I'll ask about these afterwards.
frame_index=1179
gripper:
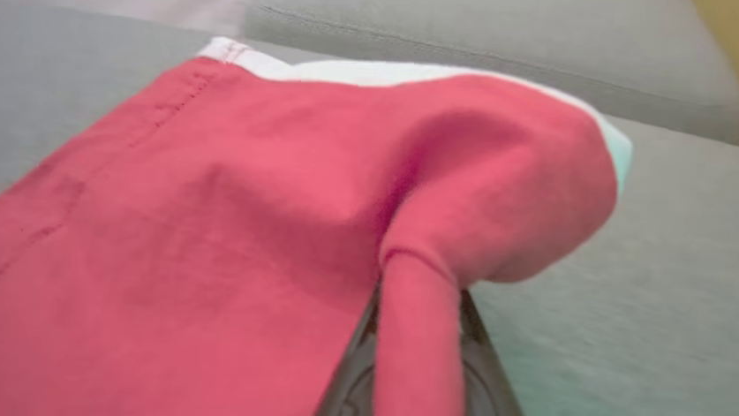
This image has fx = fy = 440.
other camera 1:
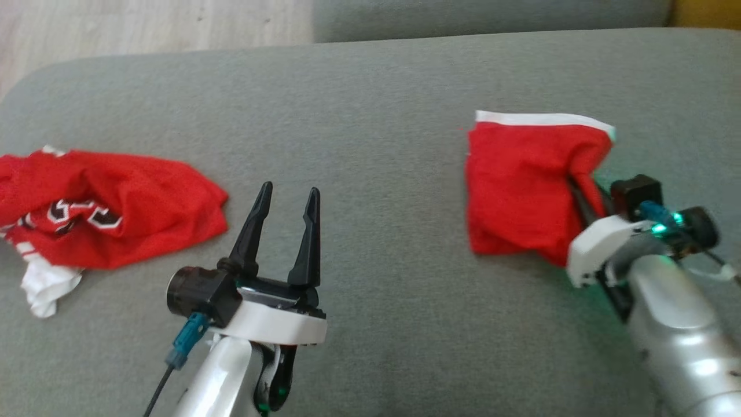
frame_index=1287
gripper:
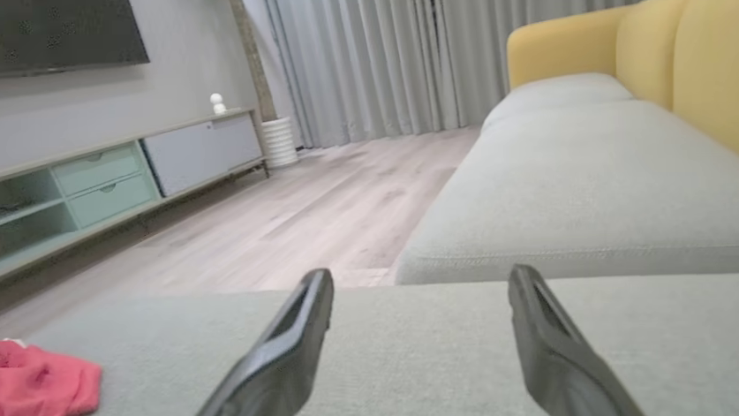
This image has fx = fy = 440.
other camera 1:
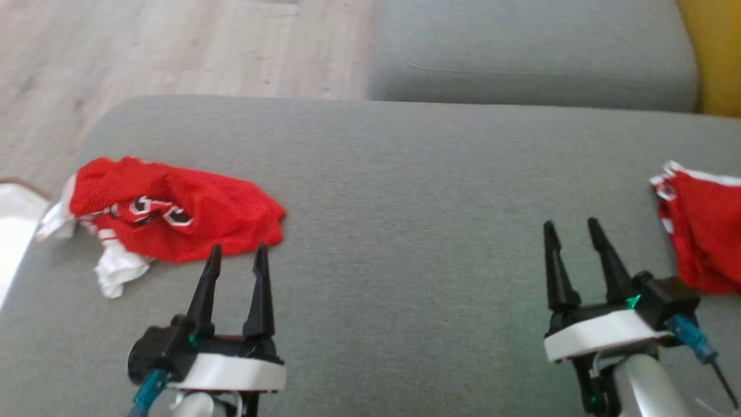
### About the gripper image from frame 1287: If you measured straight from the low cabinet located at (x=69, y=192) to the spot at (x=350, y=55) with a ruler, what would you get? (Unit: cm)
248.5 cm

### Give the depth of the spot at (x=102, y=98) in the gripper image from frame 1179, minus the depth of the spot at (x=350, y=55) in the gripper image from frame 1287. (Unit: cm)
-358.6 cm

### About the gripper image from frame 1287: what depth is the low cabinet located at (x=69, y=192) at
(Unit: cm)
198.9 cm

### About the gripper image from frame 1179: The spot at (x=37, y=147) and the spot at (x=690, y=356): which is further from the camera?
The spot at (x=37, y=147)

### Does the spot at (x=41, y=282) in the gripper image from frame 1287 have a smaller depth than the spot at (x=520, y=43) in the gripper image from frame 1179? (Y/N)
N

